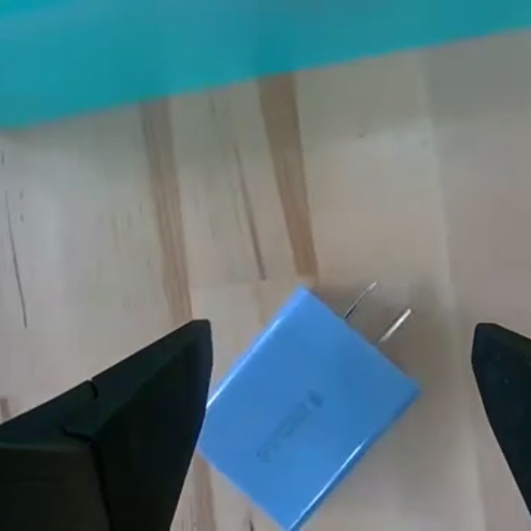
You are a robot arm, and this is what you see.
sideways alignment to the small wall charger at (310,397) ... Left: 0.8cm
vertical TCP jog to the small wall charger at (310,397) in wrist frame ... Down: 2.1cm
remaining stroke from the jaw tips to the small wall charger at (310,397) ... 1.2cm
